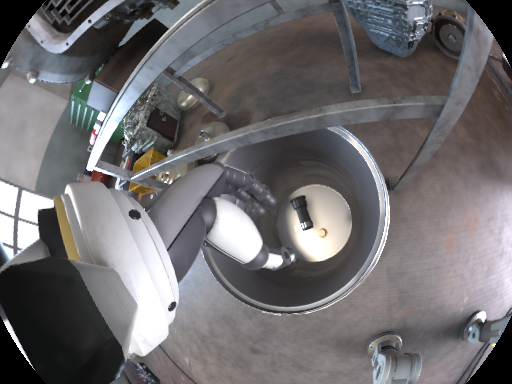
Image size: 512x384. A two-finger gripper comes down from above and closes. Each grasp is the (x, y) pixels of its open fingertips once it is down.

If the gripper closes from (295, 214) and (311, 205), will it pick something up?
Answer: Yes

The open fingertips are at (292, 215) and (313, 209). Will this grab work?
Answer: Yes

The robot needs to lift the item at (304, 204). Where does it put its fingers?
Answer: [[295, 217], [313, 211]]

